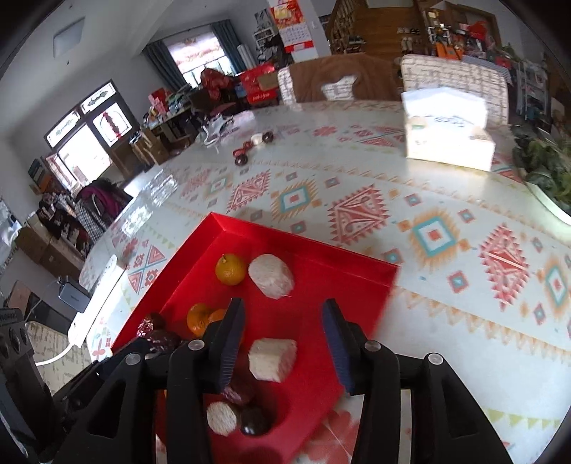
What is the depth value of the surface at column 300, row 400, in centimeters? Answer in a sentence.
The range from the camera to the surface at column 300, row 400 is 14.1 centimeters.
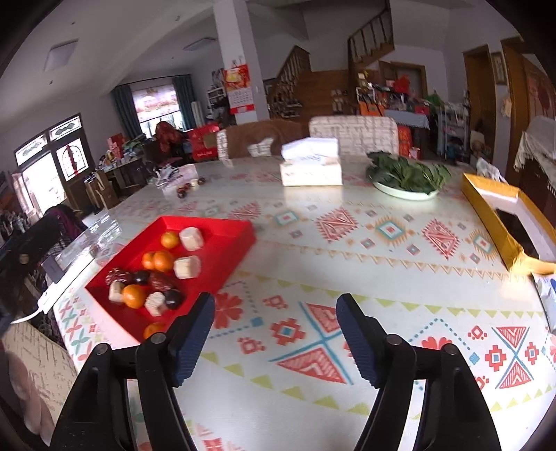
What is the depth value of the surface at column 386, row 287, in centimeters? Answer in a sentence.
The range from the camera to the surface at column 386, row 287 is 22.7 centimeters.
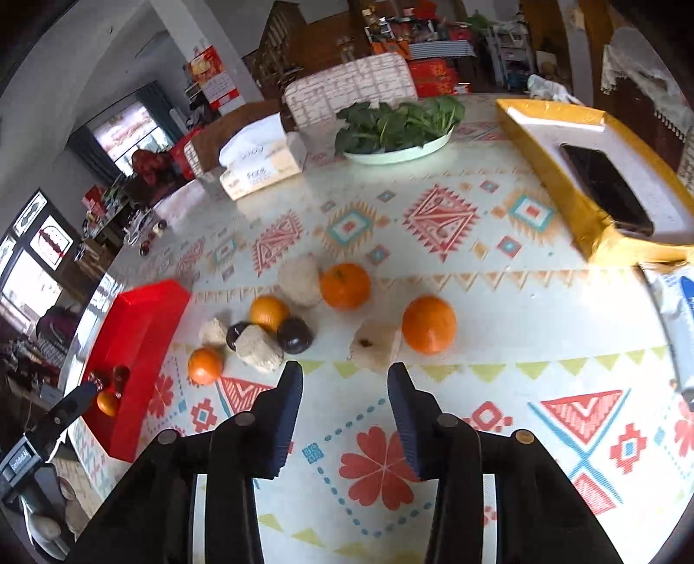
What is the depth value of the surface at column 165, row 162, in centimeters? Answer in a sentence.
The range from the camera to the surface at column 165, row 162 is 271.0 centimeters.
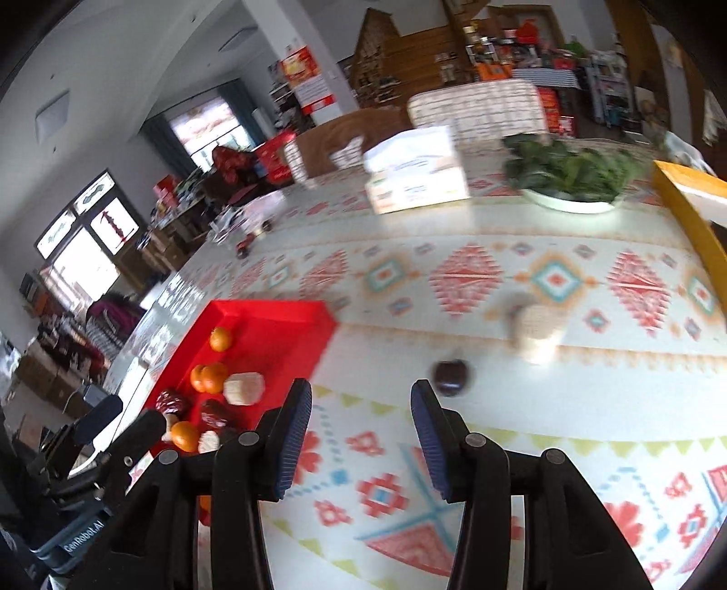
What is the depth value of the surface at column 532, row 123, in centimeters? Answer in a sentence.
The range from the camera to the surface at column 532, row 123 is 55.8 centimeters.
